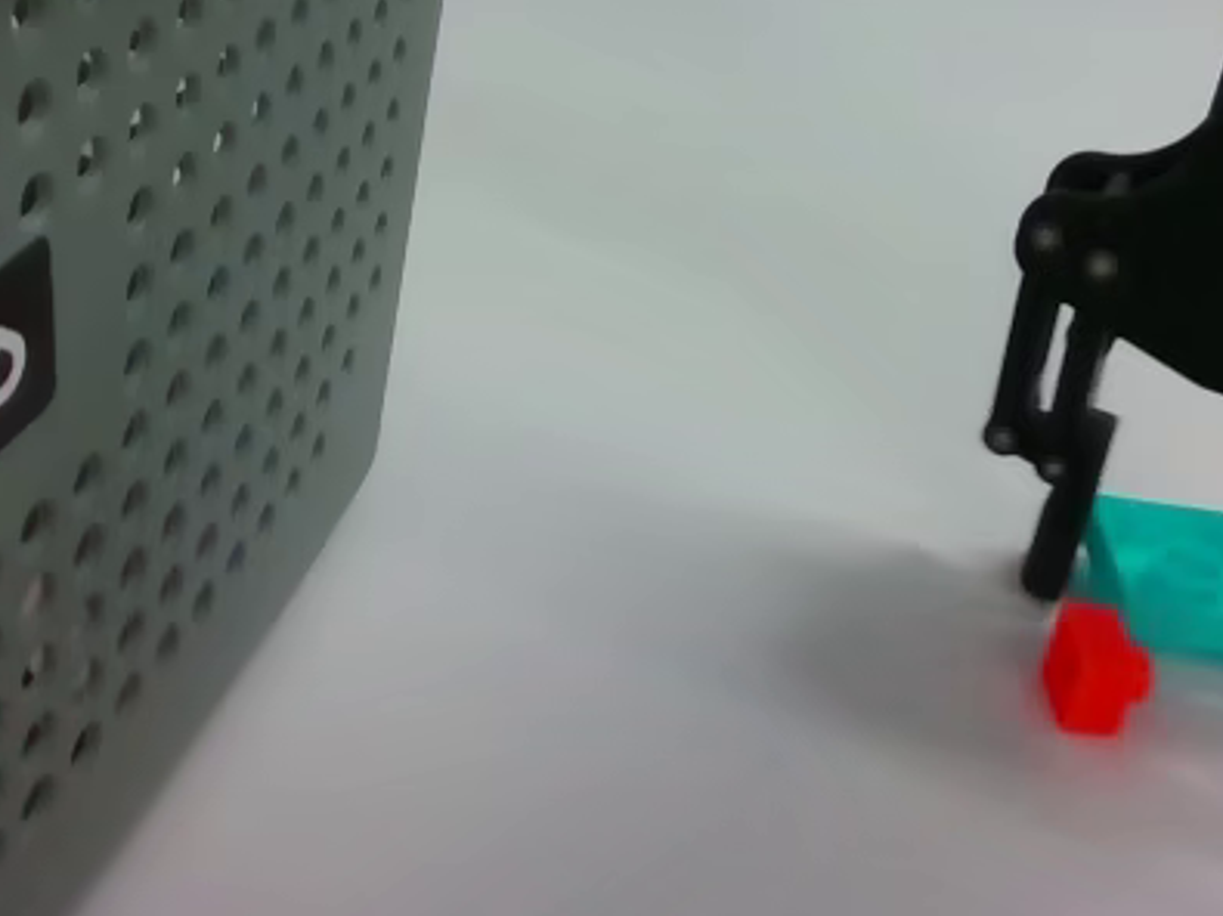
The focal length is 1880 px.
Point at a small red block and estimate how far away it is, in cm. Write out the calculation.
Pixel: (1097, 673)
Edge pixels: (1097, 604), (1097, 734)
Span in pixels = 734 - 604 = 130 px
Physical span ~ 2.1 cm
Distance = focal length * physical span / span in pixels = 1880 * 2.1 / 130 = 30.4 cm
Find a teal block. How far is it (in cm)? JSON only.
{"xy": [1193, 580], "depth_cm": 33.9}
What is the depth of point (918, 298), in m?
0.444
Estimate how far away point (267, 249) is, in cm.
24.9
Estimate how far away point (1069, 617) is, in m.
0.320
